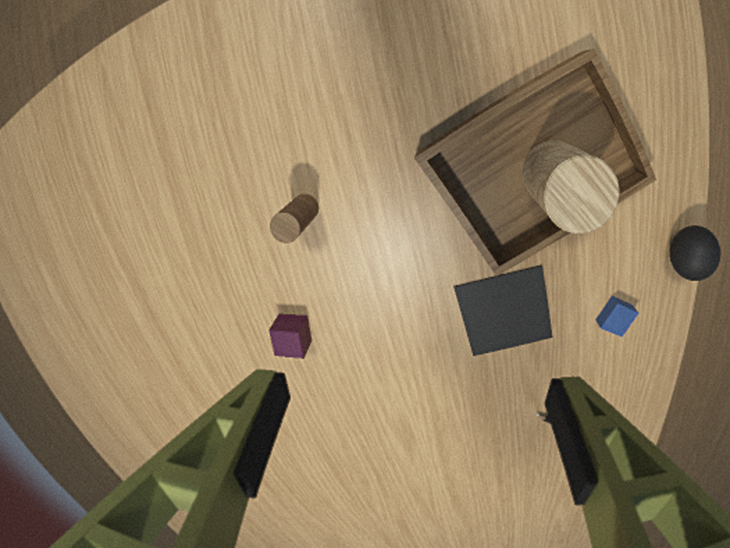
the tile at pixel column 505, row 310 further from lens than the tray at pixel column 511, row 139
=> Yes
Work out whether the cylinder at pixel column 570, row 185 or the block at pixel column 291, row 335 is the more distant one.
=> The block is more distant.
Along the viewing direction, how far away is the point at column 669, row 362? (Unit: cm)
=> About 37.8 centimetres from the camera.
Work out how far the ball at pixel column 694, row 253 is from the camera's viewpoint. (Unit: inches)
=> 10.6 inches.
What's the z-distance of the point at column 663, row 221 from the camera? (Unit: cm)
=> Approximately 30.8 centimetres.
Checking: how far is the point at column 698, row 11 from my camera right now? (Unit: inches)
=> Roughly 8.2 inches.
